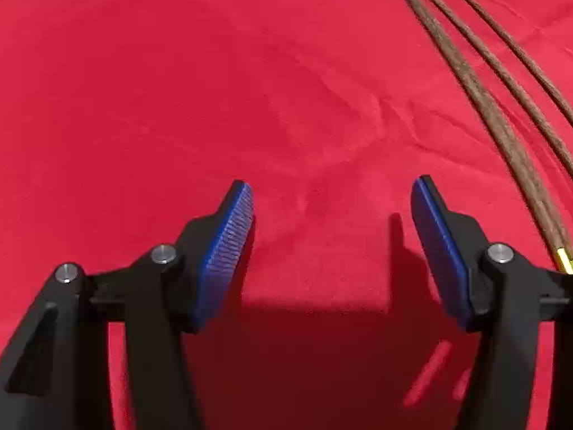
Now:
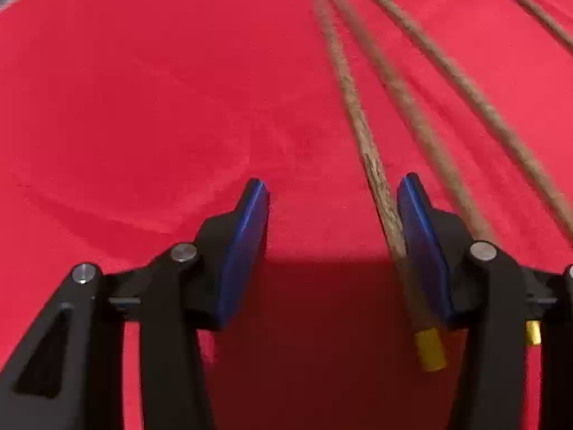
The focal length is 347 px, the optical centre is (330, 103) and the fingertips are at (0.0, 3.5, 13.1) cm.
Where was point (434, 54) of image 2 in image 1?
[507, 82]
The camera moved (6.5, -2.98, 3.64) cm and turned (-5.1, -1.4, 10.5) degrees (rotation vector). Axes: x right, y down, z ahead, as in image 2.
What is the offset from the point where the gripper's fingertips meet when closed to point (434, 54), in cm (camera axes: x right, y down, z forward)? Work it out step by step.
In image 1: (507, 82)
Lens distortion: too large to triangulate
Estimated depth ≈ 16.6 cm
Right of the camera ≈ 5.2 cm
Down from the camera ≈ -2.4 cm
Offset = (right, down, depth) - fingertips = (5.2, -2.4, 16.6) - (0.0, 3.5, 13.1) = (5.2, -5.9, 3.5) cm
Is that point where the fingertips would close? no
